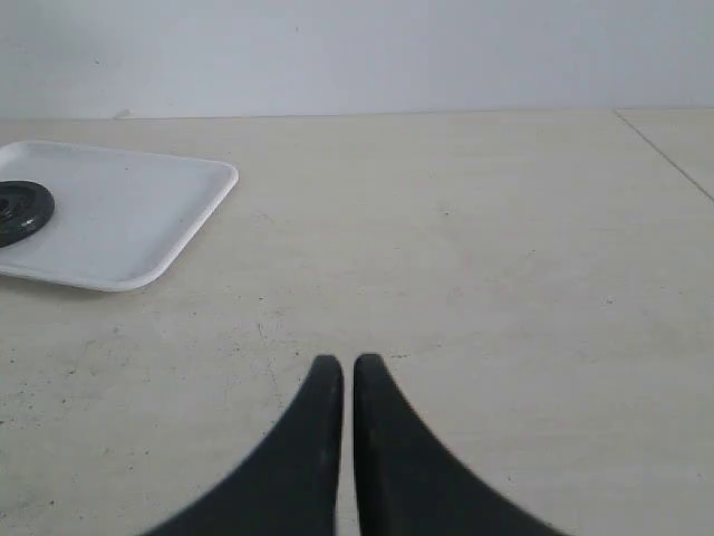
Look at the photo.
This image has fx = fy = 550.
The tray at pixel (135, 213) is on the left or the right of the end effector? For the tray at pixel (135, 213), it's left.
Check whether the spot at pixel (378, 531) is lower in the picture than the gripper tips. Yes.
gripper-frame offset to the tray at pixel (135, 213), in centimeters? Using the gripper's own axes, the move from the fingertips to the tray at pixel (135, 213) is 19.0 cm to the left, 7.3 cm down and 36.8 cm forward.
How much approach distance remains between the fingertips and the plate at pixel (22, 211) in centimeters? Roughly 34.1 cm.
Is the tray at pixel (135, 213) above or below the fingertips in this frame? In the frame, the tray at pixel (135, 213) is above the fingertips.
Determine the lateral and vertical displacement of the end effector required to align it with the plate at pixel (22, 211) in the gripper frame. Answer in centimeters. Move the gripper 27.1 cm to the left and 6.3 cm down.
